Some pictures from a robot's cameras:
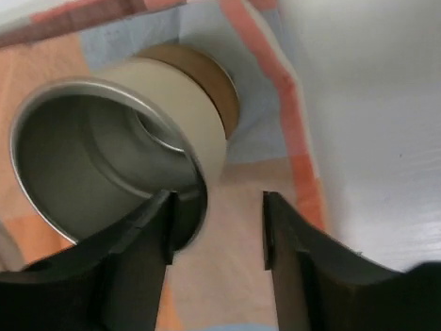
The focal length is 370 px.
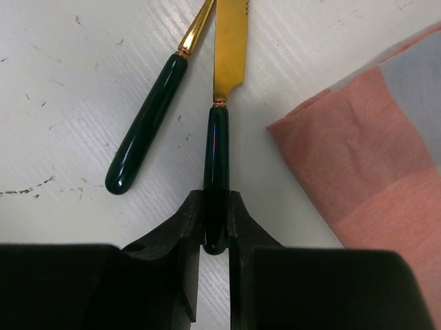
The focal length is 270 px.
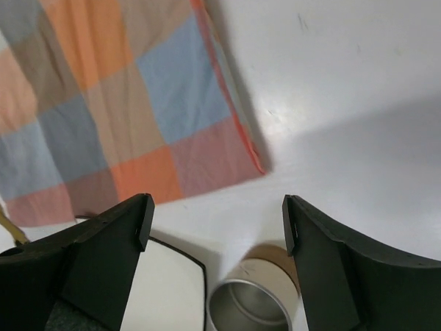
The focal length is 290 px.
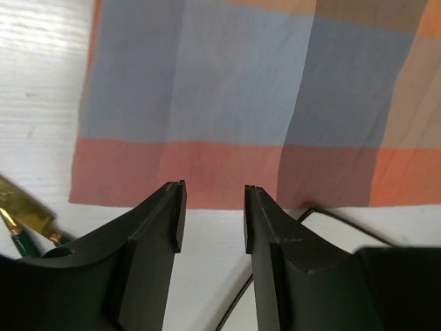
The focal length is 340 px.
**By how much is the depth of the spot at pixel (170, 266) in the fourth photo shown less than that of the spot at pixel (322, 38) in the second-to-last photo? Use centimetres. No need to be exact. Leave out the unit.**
11

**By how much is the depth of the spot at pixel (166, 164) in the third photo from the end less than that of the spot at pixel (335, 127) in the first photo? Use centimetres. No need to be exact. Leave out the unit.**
3

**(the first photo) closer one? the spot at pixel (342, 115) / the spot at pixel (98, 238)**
spot at pixel (98, 238)

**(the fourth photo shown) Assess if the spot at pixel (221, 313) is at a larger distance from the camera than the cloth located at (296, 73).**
yes

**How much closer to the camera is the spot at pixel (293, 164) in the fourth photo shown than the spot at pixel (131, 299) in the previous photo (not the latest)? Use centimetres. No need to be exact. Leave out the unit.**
14

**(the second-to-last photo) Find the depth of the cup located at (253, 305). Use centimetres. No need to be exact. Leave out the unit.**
29

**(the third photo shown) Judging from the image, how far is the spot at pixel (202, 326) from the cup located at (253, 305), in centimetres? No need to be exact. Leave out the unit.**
13

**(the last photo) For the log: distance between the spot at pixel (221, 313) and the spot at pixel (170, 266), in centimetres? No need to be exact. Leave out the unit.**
24

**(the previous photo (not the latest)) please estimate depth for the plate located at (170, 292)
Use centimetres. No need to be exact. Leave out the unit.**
39

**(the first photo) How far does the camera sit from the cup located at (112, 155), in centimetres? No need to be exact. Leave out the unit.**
18

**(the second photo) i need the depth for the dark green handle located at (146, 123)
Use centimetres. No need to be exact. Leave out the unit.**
14

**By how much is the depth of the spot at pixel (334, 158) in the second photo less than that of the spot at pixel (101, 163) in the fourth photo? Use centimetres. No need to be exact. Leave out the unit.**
10

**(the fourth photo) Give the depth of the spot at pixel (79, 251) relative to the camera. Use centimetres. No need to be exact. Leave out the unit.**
8

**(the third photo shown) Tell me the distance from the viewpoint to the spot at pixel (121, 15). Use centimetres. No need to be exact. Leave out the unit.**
32

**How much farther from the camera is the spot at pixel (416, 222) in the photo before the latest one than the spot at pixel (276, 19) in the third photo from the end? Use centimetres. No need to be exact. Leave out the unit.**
10

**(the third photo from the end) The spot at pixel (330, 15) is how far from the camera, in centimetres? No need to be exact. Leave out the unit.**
14

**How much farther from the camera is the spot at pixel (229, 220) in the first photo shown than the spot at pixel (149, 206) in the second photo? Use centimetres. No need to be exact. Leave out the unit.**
5

